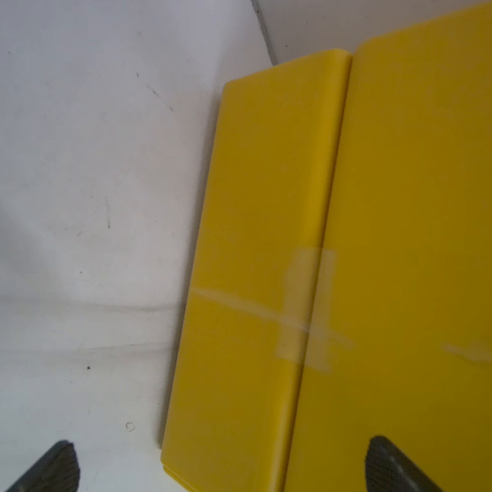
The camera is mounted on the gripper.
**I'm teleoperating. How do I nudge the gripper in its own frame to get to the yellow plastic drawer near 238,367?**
Right by 1.2 centimetres, then down by 2.2 centimetres, then forward by 5.5 centimetres.

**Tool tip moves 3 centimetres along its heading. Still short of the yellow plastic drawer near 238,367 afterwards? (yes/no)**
Yes.

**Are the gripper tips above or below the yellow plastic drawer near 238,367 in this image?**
Below.

